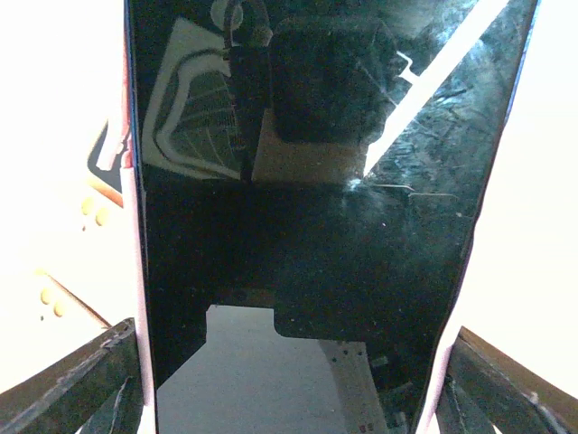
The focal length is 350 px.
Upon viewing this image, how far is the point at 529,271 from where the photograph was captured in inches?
8.15

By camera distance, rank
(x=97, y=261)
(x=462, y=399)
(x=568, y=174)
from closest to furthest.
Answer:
(x=462, y=399) → (x=568, y=174) → (x=97, y=261)

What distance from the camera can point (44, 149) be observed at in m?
0.307

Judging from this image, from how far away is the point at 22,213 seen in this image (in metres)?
0.307

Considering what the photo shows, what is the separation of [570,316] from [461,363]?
0.608 feet

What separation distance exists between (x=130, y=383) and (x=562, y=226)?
9.34 inches

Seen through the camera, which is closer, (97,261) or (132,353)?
(132,353)

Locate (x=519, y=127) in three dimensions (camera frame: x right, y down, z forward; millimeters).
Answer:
(144, -53, 215)

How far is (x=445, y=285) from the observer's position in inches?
2.81

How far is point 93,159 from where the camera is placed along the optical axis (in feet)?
0.951

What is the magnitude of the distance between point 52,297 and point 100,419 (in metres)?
0.283

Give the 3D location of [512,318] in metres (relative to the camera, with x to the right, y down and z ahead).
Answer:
(0.134, 0.062, 0.207)

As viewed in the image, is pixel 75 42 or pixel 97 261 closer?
pixel 97 261

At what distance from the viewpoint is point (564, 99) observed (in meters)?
0.210

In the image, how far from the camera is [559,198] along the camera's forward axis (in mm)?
207

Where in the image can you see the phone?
(307, 226)

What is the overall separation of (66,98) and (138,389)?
0.315m

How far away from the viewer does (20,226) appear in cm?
30.6
